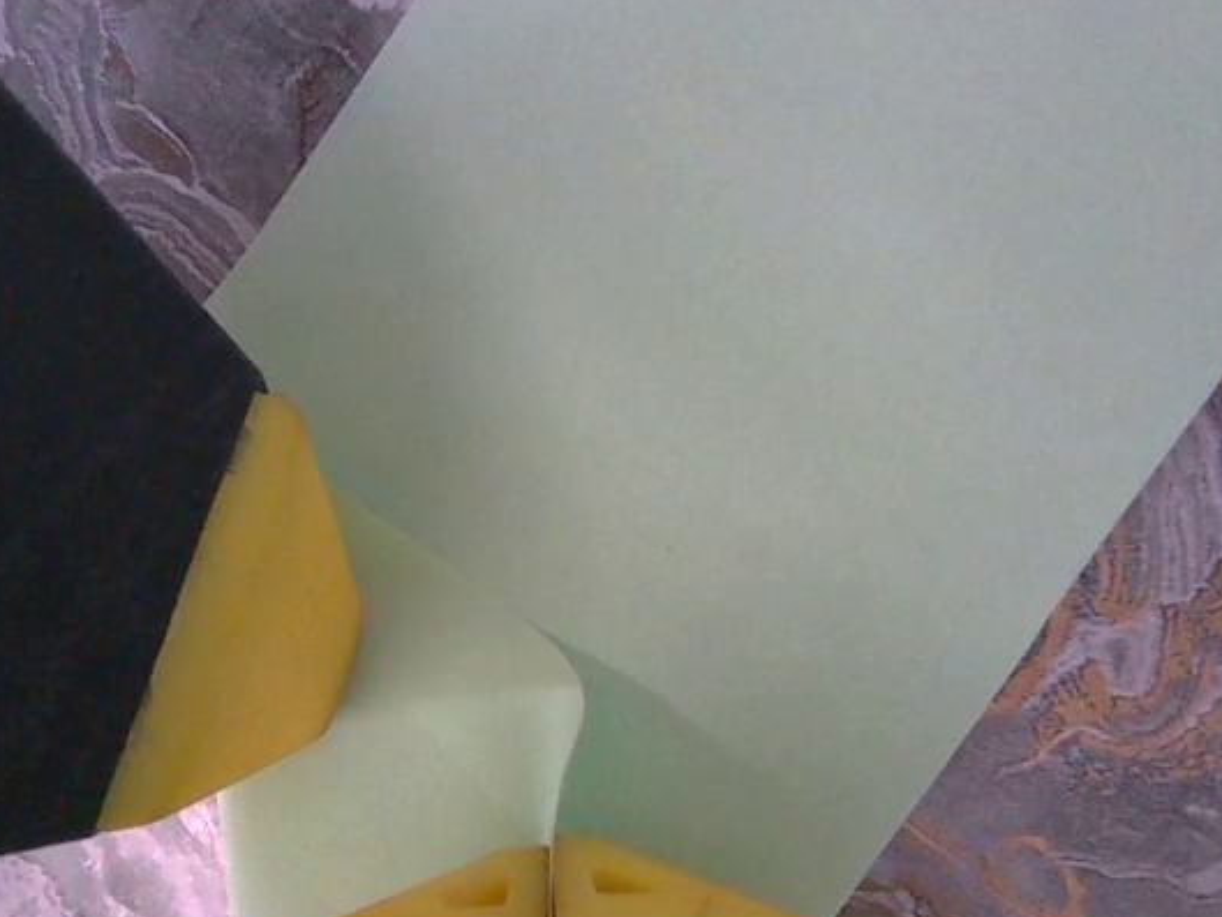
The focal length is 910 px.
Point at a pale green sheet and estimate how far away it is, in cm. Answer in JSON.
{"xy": [770, 384], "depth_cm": 9.7}
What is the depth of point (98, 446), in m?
0.062
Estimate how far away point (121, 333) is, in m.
0.063
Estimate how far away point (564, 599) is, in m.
0.099
